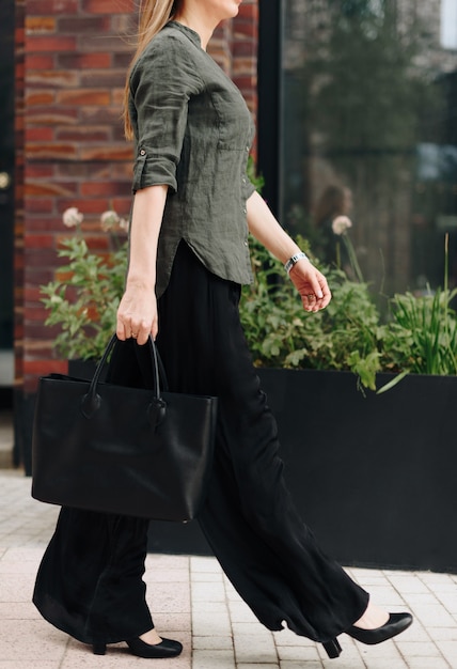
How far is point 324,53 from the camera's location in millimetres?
5848

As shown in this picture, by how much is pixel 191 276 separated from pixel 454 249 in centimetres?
351

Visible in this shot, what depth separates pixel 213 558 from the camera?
13.2 ft

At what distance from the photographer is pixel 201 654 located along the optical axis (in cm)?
300

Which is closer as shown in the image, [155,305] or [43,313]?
[155,305]

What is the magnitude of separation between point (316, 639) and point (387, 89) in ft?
12.5

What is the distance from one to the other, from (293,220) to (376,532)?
97.1 inches

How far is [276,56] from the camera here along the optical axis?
5824 millimetres

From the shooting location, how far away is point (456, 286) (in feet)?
19.7

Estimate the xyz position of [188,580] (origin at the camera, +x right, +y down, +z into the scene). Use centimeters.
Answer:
(-14, 86, 372)

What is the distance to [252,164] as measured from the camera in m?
4.40

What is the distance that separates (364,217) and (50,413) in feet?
11.7

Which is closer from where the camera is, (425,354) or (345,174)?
(425,354)

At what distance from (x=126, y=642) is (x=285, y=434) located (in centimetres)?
117

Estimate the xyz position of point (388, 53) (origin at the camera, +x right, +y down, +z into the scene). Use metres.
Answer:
(0.87, -1.53, 5.81)

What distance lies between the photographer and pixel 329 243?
593cm

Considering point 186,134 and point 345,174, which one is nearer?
point 186,134

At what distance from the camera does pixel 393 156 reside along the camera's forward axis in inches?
232

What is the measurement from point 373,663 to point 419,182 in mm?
3465

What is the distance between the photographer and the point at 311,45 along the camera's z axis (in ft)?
19.2

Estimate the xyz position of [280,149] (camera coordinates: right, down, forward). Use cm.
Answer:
(29, -102, 589)

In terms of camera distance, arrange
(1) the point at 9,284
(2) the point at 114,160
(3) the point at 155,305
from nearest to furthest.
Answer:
(3) the point at 155,305
(2) the point at 114,160
(1) the point at 9,284

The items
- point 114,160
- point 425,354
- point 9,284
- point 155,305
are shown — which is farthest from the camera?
point 9,284
